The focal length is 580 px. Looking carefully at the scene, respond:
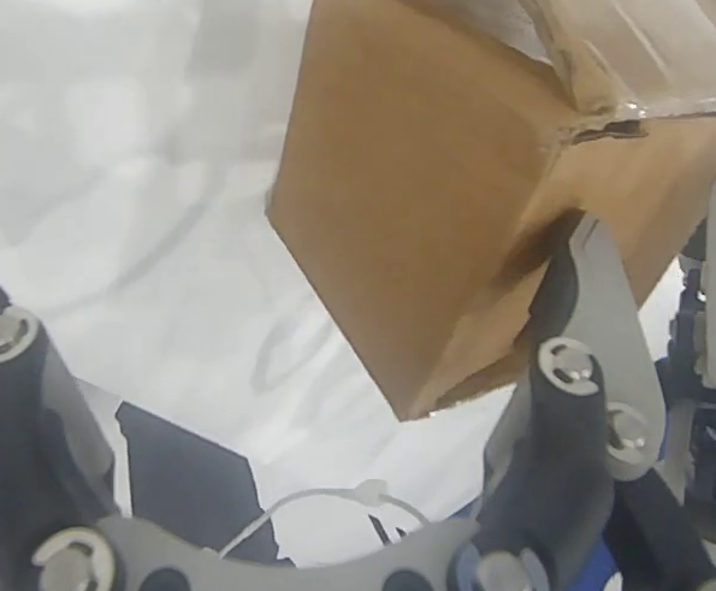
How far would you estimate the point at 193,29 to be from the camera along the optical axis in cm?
12.9

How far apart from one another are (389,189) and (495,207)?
0.031 meters

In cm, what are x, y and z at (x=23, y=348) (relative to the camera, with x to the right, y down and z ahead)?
(-4.7, 0.8, 7.8)

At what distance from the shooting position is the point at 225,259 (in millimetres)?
194

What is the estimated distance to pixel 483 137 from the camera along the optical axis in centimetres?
11.7

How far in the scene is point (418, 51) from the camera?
4.88 inches

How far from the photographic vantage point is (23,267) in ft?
0.505

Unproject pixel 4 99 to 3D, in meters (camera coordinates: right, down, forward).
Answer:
(-0.081, -0.044, 0.118)

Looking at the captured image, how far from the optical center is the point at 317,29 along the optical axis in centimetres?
14.6

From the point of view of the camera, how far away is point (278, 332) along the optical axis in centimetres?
24.0

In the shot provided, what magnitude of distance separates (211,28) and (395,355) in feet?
0.318

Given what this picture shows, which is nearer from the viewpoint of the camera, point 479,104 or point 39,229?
point 479,104

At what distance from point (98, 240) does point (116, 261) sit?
0.011 meters

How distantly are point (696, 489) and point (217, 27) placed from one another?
0.175 metres

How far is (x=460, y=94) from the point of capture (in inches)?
4.67

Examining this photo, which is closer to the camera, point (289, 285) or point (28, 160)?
point (28, 160)

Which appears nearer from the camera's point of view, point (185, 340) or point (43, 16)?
point (43, 16)
